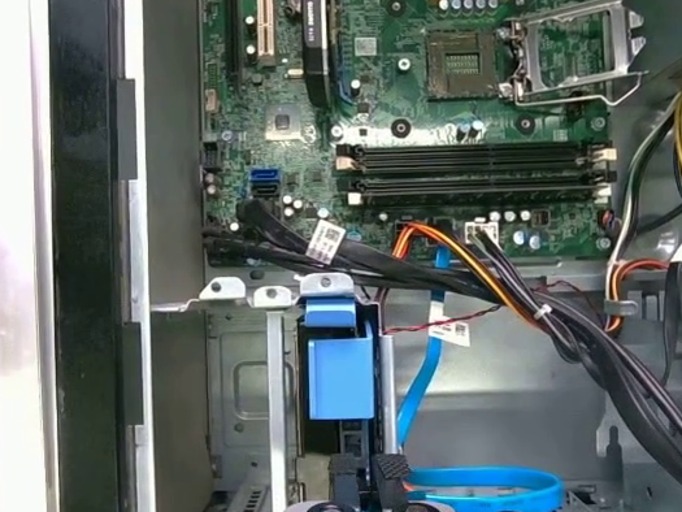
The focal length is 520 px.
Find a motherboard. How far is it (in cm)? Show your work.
Position in the image: (359, 112)
Edges: (203, 110), (607, 110)
Size in pixels = 607 - 203 = 404 px
Real size ~ 24.5 cm
Distance = focal length * real size / size in pixels = 520 * 24.5 / 404 = 31.5 cm
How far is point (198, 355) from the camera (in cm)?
30.7
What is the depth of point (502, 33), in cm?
31.3
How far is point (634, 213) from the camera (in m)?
0.306
